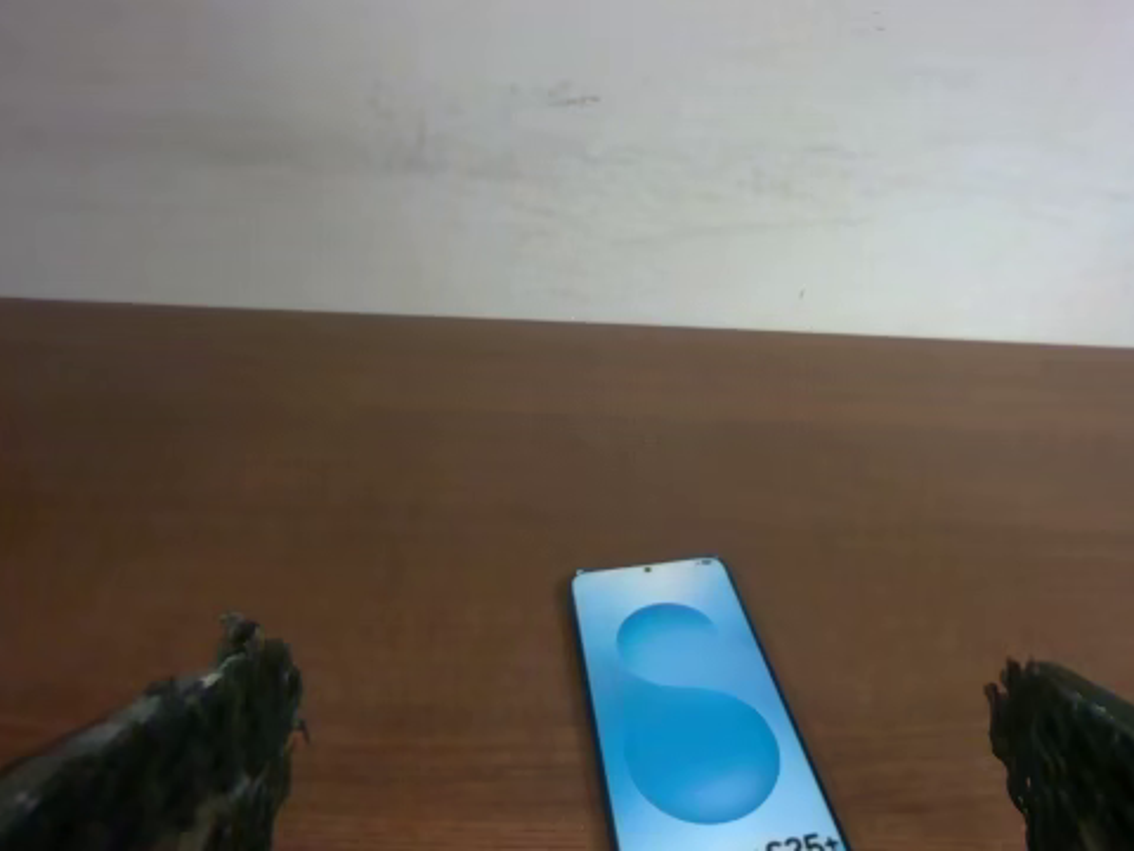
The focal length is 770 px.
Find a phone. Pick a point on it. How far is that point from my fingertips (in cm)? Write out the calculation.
Where the fingertips would meet: pixel (657, 699), depth ≈ 9.5 cm
Phone: pixel (712, 781), depth ≈ 26.7 cm
Forward = object depth − fingertip depth = 26.7 − 9.5 = 17.2 cm
Right of the fingertips ≈ 1.8 cm
Down from the fingertips ≈ 9.0 cm
Straight-line distance = √(forward² + right² + down²) = √(17.2² + 1.8² + 9.0²) = 19.5 cm
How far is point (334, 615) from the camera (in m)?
0.335
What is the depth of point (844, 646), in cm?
33.7
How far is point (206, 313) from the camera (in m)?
0.610
